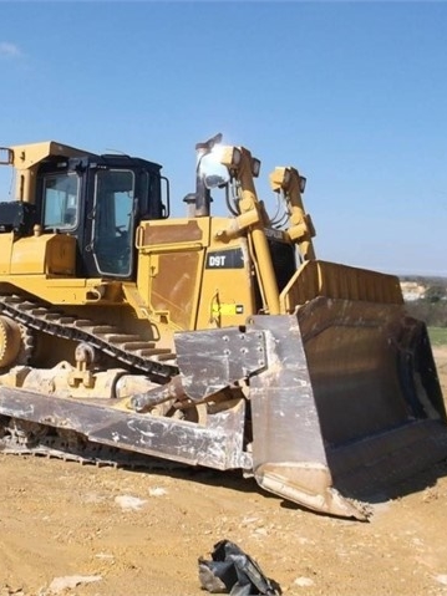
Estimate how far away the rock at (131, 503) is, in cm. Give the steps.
Opposite edges: (114, 499), (144, 504)
True span ≈ 22.5 cm
Span in pixels = √((144 − 114)² + (504 − 499)²) = 30 px
Focal length ≈ 750 px
Distance = focal length × true span ÷ span in pixels = 750 × 22.5 ÷ 30 = 562.5 cm
